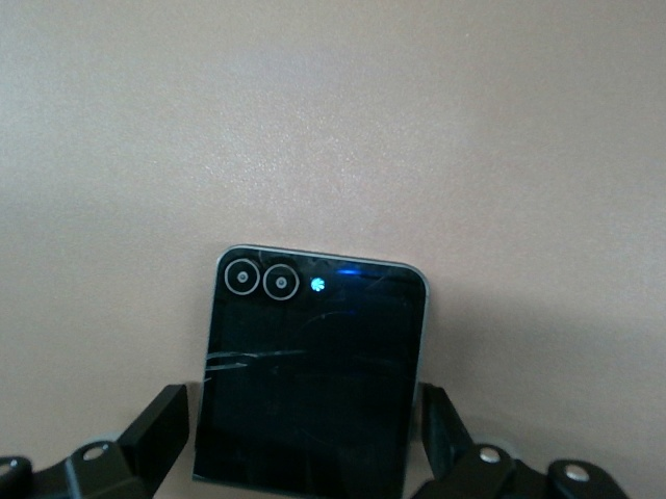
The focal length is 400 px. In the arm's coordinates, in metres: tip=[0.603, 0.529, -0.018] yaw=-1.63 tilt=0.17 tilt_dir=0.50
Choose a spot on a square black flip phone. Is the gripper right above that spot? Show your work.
Square black flip phone: at (315, 340)
Going straight down, the gripper lands at: (309, 397)
Offset right in the picture ≈ 0.006 m
Offset up in the picture ≈ 0.028 m
Picture right, in the arm's axes = (cos(yaw), sin(yaw)) = (cos(-1.63), sin(-1.63)) = (-0.059, -0.998)
Picture up, in the arm's axes = (-sin(yaw), cos(yaw)) = (0.998, -0.059)
Move = offset right × picture right + offset up × picture up = 0.006 × (-0.059, -0.998) + 0.028 × (0.998, -0.059) = (0.028, -0.008) m
New position = tip + move = (0.603, 0.529) + (0.028, -0.008) = (0.631, 0.521) m
Length of the move = √(0.028² + (-0.008)²) = 0.029 m
Lined up (within 0.02 m)? 0.029 ≥ 0.02, so no
